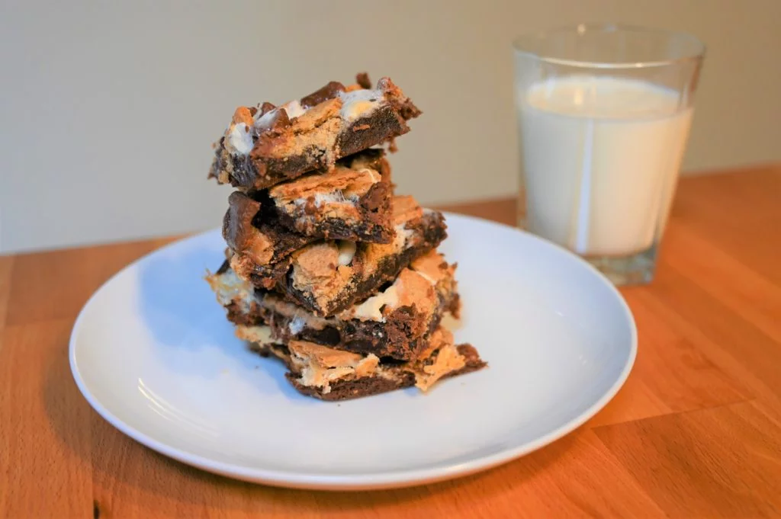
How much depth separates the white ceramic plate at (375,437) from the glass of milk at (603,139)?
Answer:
9.5 centimeters
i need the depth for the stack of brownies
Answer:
38.3 centimeters
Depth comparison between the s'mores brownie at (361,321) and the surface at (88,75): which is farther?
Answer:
The surface at (88,75)
